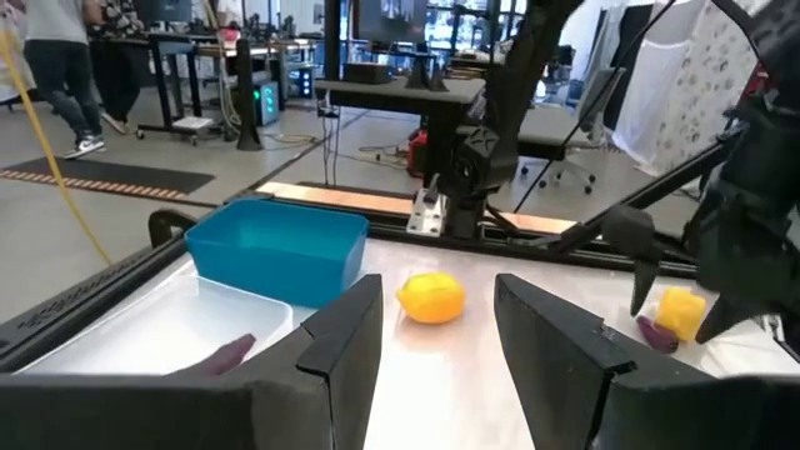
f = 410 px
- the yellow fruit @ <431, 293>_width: 71 mm
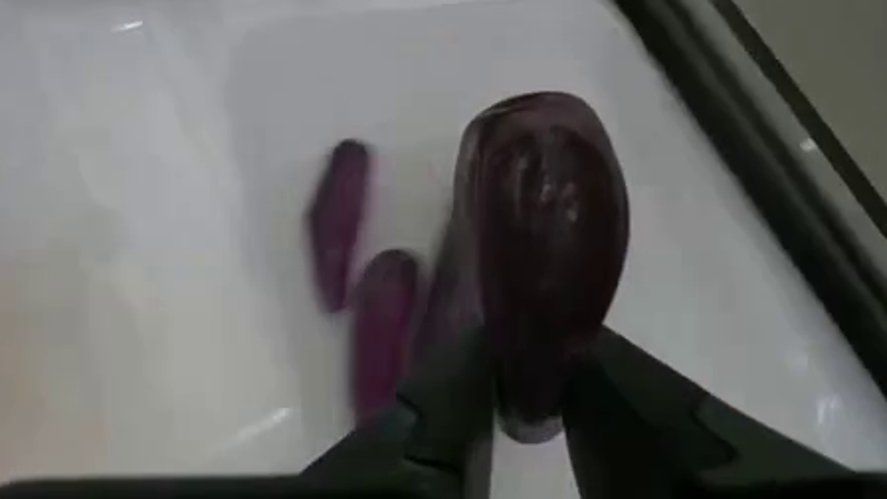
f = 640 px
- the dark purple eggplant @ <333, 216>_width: 18 mm
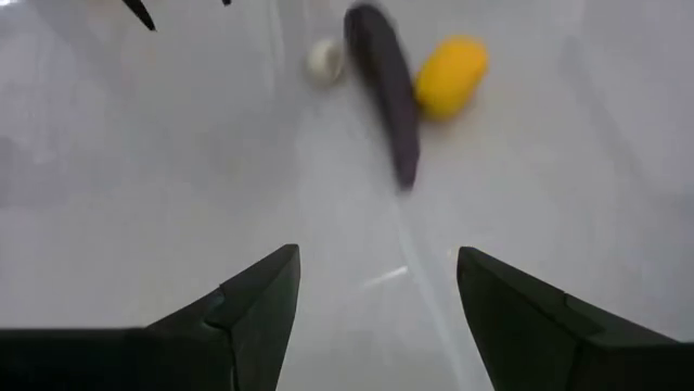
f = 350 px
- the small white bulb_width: 32 mm
